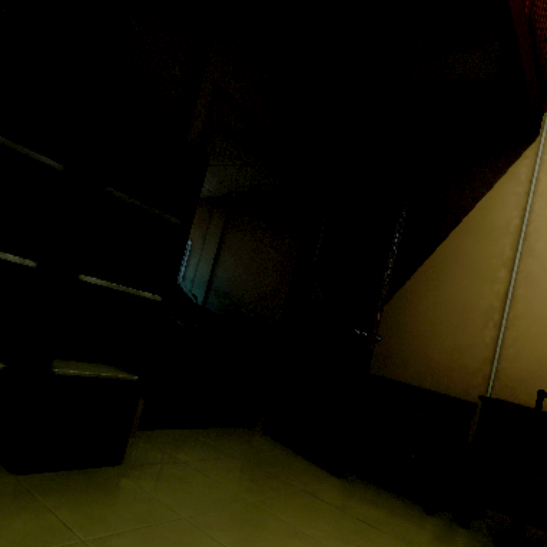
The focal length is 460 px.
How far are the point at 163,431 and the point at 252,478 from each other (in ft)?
2.51

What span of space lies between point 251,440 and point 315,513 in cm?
120

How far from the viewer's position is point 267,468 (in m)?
2.91

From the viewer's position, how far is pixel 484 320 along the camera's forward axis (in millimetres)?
3656

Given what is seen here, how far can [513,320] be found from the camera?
3.56 meters

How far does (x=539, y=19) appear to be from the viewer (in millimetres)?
3331

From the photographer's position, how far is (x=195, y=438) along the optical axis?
10.2 ft

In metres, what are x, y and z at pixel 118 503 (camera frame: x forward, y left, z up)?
(1.82, 0.66, -0.96)

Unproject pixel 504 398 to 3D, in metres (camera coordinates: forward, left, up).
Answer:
(3.46, -1.61, -0.90)

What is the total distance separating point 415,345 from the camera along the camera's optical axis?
3.86 meters

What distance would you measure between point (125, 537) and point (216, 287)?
587cm

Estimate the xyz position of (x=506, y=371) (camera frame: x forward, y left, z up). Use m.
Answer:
(3.50, -1.63, -0.71)

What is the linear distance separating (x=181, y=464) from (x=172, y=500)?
506 mm

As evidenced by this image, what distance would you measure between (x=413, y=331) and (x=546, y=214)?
1278 millimetres

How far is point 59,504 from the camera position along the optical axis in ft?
5.45

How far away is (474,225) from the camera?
3864 millimetres

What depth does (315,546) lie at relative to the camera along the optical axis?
201 centimetres

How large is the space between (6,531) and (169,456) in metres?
1.26
